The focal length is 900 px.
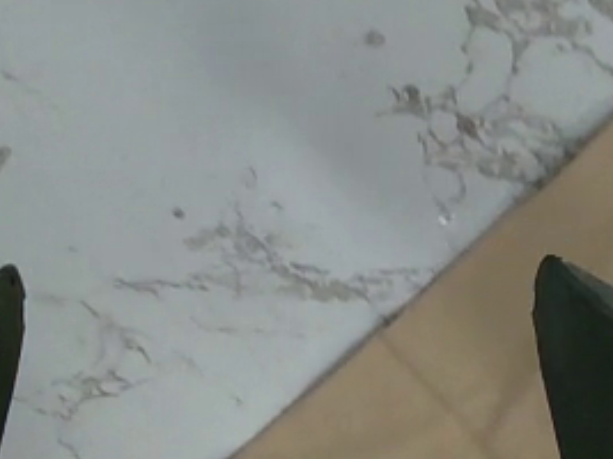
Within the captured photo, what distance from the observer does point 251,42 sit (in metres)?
0.256

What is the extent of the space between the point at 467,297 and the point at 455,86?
0.061 meters

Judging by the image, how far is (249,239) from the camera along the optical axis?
0.892 ft

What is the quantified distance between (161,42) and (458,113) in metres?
0.088

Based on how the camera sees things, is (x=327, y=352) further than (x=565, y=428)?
Yes

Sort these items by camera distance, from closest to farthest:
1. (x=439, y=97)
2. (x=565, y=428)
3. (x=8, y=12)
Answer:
(x=565, y=428)
(x=439, y=97)
(x=8, y=12)

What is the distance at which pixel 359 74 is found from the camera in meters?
0.252

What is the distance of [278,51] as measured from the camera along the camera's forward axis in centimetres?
25.5

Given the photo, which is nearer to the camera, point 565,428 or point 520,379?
point 565,428

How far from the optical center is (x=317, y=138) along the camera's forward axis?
0.851ft

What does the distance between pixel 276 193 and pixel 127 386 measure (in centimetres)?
8.4

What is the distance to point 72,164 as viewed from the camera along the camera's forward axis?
10.94 inches

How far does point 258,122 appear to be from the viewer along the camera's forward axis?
262mm

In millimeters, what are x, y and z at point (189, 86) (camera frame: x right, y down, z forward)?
(-35, -42, 263)

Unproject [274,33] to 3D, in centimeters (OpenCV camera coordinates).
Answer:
(-0.9, -5.6, 25.4)

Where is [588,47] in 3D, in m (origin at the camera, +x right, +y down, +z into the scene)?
(0.075, -0.048, 0.237)

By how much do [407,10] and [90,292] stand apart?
133 mm

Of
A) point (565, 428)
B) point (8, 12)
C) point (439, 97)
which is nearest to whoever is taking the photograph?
point (565, 428)

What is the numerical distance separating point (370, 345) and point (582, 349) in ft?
0.481

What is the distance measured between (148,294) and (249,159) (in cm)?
5.6

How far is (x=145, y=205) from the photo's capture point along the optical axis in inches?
10.87

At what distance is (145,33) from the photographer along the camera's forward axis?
0.262 meters
